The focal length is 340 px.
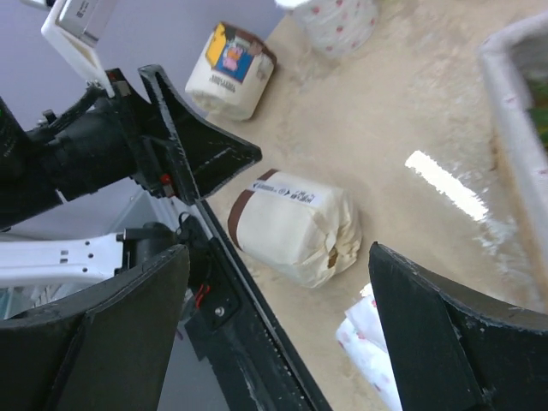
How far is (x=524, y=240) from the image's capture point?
31.6cm

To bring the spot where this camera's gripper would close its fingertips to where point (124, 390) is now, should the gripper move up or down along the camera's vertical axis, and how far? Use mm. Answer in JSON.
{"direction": "down", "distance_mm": 31}

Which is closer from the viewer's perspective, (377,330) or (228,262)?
(377,330)

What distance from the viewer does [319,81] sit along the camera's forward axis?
0.516 m

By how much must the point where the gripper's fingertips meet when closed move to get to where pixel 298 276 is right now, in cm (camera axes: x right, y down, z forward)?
(2.0, 5.3, 21.2)

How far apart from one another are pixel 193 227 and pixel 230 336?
0.649ft

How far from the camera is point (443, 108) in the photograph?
39.8cm

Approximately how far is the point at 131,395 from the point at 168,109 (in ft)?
0.619

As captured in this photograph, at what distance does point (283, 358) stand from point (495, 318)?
1.352 feet

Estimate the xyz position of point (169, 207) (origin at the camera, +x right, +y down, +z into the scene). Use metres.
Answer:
(-0.218, -0.006, 0.656)

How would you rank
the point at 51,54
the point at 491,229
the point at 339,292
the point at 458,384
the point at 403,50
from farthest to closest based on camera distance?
the point at 51,54 → the point at 403,50 → the point at 339,292 → the point at 491,229 → the point at 458,384

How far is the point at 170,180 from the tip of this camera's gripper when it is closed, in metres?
0.140

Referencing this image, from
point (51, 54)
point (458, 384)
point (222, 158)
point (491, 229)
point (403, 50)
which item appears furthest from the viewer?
point (51, 54)

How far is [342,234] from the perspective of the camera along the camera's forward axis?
0.377 metres

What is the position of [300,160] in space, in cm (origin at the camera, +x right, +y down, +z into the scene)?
(2.9, -7.5, 50.2)

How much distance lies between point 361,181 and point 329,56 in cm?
21.3

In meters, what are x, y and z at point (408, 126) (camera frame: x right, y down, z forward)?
(0.159, -0.105, 0.418)

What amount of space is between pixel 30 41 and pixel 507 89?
591 mm

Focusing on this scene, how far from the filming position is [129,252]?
1.415 feet

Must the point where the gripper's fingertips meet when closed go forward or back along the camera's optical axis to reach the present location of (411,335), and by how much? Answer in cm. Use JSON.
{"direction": "back", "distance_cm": 4.8}

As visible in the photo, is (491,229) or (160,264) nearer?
(160,264)

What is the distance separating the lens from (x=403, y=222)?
393 millimetres

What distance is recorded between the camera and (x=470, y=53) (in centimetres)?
39.4

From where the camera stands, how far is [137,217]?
2.335ft

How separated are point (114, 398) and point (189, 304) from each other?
488mm

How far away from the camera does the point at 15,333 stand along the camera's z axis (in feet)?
0.178
